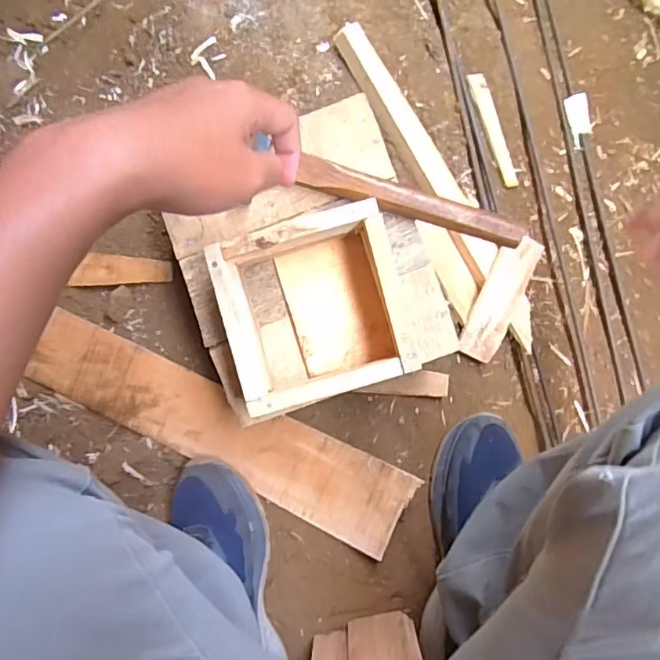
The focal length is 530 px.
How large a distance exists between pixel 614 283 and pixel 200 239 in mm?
525

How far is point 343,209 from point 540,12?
51.6 cm

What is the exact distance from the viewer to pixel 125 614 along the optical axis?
25.5 centimetres

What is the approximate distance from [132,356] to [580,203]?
1.981ft

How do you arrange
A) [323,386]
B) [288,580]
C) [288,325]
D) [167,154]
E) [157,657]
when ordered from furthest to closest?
[288,580] → [288,325] → [323,386] → [157,657] → [167,154]

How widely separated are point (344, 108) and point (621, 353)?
46.2 cm

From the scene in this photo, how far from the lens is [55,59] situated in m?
0.689

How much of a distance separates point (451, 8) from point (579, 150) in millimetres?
256

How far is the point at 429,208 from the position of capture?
497mm

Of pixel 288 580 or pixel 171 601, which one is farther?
pixel 288 580

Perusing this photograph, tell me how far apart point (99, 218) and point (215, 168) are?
65 millimetres

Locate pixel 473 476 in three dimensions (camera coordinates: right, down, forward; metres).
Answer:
(0.154, 0.158, 0.568)

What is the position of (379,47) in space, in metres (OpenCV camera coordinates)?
(0.060, -0.339, 0.633)

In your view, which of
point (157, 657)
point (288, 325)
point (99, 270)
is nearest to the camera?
point (157, 657)

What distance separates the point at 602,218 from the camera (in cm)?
69.2

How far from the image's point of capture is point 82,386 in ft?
2.123

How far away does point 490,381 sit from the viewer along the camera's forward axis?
0.641 meters

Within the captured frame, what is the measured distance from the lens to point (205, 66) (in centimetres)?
62.3

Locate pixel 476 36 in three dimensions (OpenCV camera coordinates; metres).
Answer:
(0.192, -0.386, 0.696)

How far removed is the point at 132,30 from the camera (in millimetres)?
667

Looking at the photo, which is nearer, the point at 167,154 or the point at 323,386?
the point at 167,154

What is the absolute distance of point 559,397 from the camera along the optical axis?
2.187 ft

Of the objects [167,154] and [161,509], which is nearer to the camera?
[167,154]
